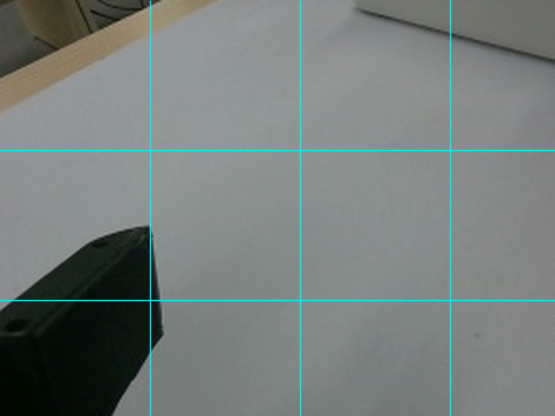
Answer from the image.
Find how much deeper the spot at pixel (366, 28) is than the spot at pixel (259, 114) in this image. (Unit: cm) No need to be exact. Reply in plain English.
Roughly 7 centimetres.
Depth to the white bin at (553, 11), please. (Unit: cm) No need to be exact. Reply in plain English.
29 centimetres from the camera.
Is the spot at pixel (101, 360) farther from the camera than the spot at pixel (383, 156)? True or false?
false
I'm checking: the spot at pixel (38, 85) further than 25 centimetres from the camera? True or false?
true
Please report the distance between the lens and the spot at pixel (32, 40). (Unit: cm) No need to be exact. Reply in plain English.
Its depth is about 202 centimetres.
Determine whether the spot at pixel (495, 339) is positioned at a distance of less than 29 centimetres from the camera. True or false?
true
